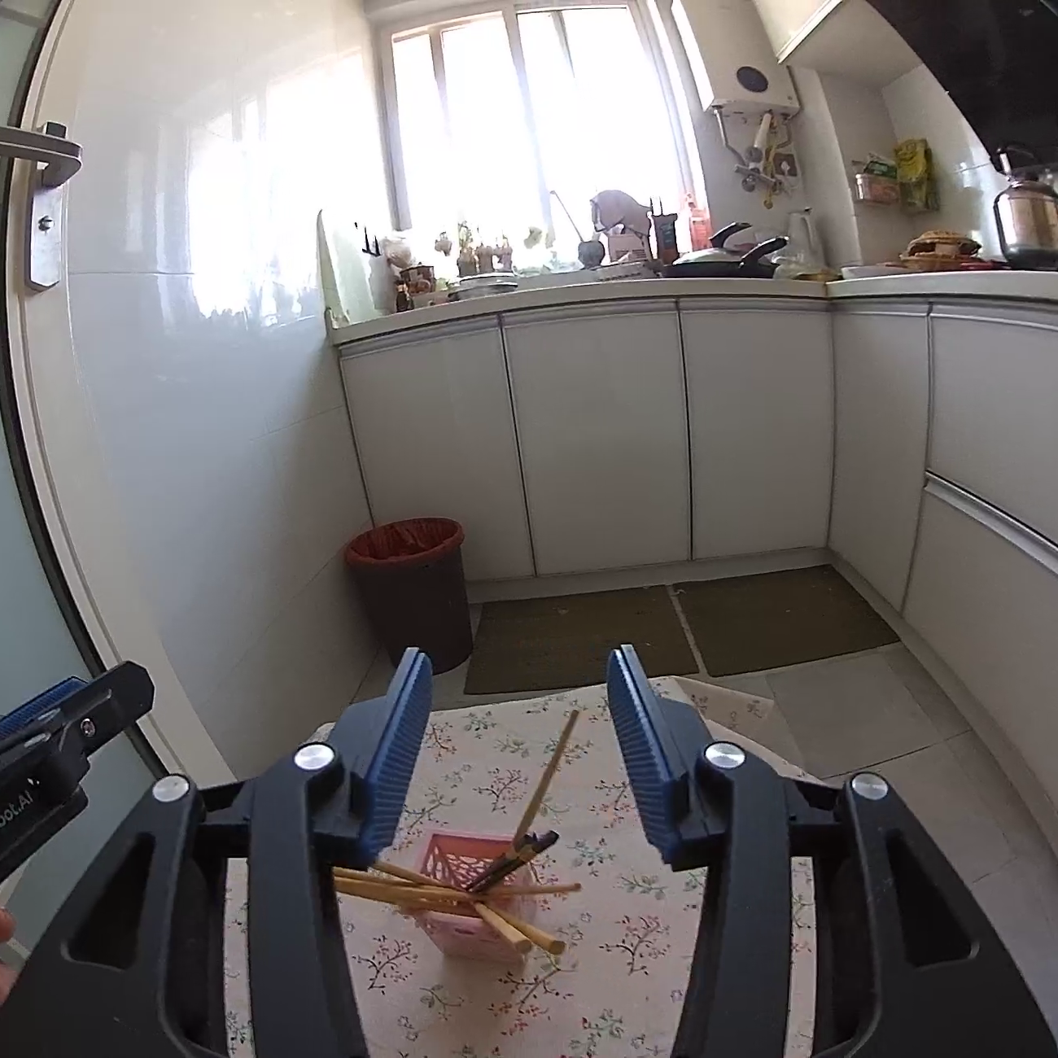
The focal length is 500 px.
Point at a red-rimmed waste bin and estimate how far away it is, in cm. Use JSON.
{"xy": [405, 567], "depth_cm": 97.4}
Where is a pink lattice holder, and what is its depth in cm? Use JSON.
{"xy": [455, 857], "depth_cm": 32.2}
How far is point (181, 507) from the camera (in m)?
0.580
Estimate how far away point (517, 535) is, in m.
1.247
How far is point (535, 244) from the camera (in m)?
1.496
